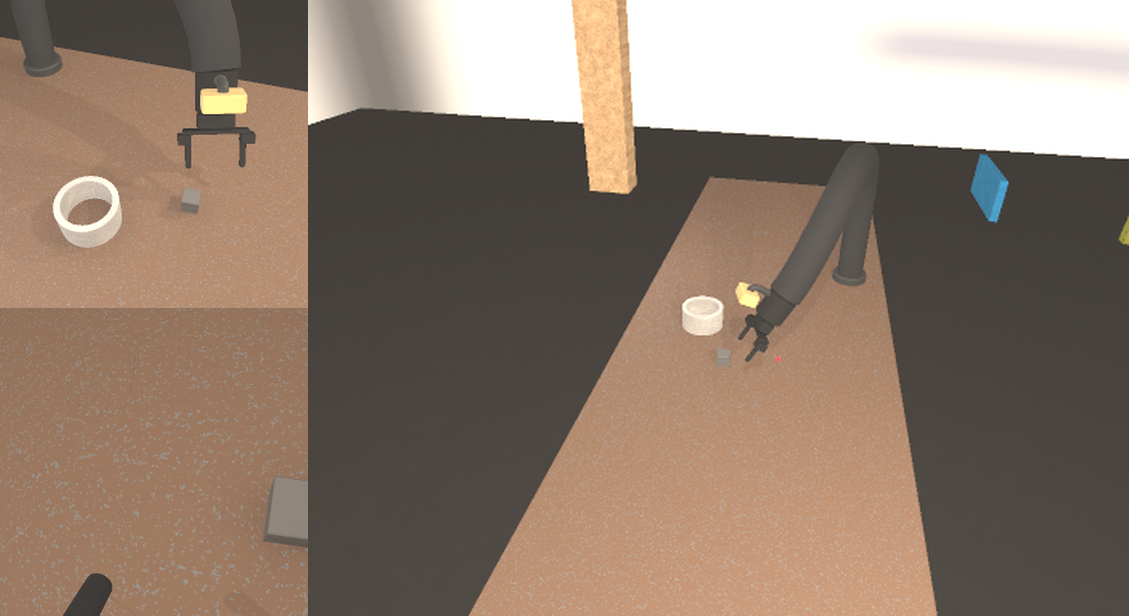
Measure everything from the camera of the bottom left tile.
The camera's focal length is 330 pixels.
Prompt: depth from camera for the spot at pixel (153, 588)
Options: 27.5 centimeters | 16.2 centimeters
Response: 16.2 centimeters

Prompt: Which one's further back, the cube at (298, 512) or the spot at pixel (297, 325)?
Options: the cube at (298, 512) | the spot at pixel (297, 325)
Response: the spot at pixel (297, 325)

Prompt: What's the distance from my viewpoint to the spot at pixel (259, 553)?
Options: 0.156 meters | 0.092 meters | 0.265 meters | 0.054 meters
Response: 0.156 meters

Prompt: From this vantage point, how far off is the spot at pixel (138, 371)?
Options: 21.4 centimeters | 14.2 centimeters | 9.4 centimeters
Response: 21.4 centimeters

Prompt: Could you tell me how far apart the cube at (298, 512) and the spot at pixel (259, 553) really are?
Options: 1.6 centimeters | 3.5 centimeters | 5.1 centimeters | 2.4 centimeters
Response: 3.5 centimeters

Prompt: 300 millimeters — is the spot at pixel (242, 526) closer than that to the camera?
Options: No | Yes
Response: Yes

